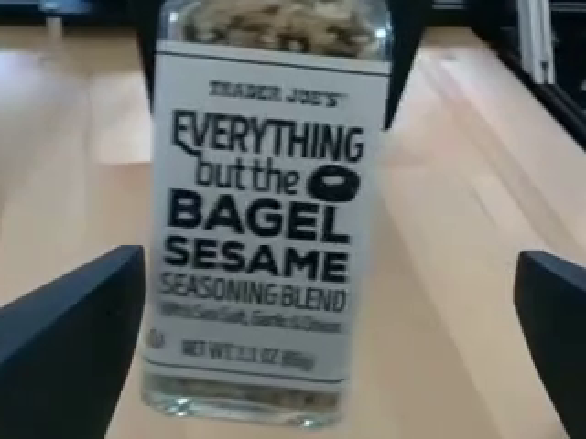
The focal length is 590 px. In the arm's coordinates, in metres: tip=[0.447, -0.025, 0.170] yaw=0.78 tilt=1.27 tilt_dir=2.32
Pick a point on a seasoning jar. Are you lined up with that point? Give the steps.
Seasoning jar: at (273, 48)
Going straight down, the gripper lands at: (315, 323)
Error right in the image ≈ -0.014 m
Error up in the image ≈ 0.025 m
Image right, in the arm's axes = (cos(yaw), sin(yaw)) = (cos(0.78), sin(0.78)) = (0.711, 0.703)
Image up, in the arm's axes = (-sin(yaw), cos(yaw)) = (-0.703, 0.711)
Move = error right · image right + error up · image up = -0.014 · (0.711, 0.703) + 0.025 · (-0.703, 0.711) = (-0.028, 0.008) m
Target = tip + move = (0.447, -0.025) + (-0.028, 0.008) = (0.419, -0.017) m
Length of the move = √((-0.028)² + 0.008²) = 0.029 m
Lined up (within 0.02 m)? 0.029 ≥ 0.02, so no
